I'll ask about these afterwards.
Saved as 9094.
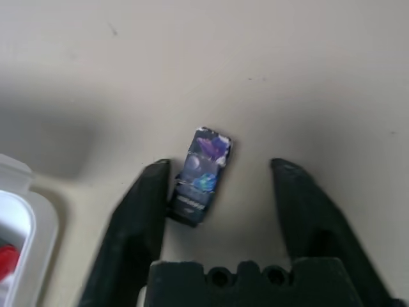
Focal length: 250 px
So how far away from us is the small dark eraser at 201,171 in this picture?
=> 11.3 cm.
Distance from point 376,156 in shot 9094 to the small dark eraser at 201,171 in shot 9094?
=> 8.0 cm.
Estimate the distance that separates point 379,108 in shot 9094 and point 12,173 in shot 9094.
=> 17.8 cm.
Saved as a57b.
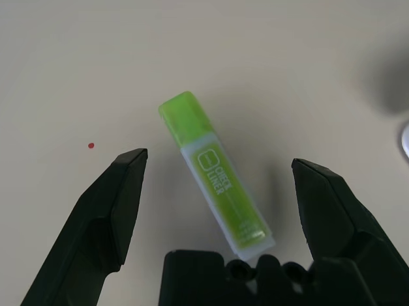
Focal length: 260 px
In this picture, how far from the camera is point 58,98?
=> 19.0 cm.
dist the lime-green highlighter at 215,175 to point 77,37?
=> 15.7 cm.
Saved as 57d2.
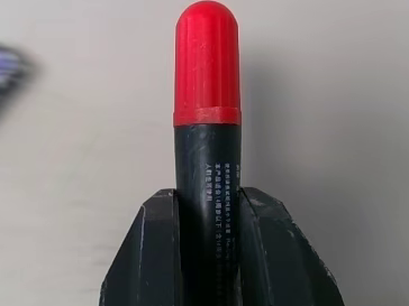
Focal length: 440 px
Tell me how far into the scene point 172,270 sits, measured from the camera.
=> 8.7 cm.
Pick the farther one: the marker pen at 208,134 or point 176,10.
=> Point 176,10.
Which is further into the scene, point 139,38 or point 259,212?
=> Point 139,38.
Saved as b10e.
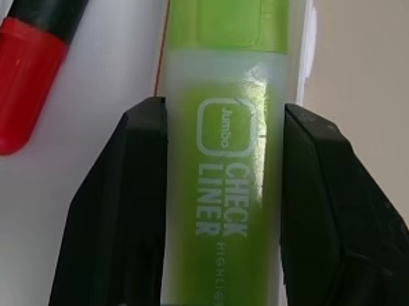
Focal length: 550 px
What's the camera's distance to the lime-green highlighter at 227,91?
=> 10.7 cm.
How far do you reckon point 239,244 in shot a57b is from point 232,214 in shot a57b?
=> 1.7 cm.
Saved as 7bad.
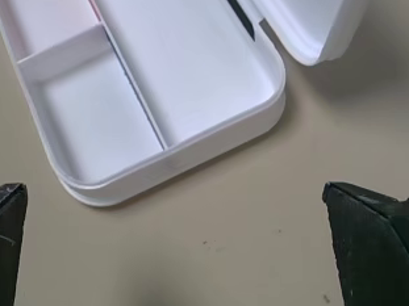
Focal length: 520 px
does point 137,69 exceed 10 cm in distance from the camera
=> Yes.
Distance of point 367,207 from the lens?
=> 10.6 cm.
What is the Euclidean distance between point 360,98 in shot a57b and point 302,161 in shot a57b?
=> 8.3 cm.
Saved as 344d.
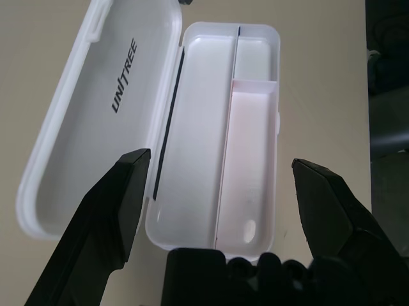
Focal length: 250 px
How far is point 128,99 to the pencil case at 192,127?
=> 5.8 cm.
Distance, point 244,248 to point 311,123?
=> 11.0 cm.
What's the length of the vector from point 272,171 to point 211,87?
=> 8.8 cm.
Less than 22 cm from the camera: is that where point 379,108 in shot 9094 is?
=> Yes.
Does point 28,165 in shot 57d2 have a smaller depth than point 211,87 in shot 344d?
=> Yes.
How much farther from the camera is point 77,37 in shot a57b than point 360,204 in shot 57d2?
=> 2.8 cm.
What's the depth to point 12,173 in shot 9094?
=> 12.3 cm.
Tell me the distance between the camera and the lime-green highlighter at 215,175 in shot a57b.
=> 15.1 cm.
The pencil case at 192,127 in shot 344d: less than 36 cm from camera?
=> Yes.
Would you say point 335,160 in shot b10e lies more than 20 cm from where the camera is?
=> No.
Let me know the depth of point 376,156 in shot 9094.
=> 11.3 cm.
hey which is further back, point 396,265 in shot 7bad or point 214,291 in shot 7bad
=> Point 214,291 in shot 7bad.
